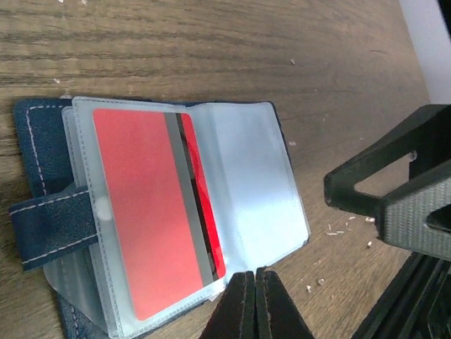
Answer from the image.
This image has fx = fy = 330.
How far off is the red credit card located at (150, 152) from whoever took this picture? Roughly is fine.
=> 15 cm
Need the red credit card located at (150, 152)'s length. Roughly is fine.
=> 8 cm
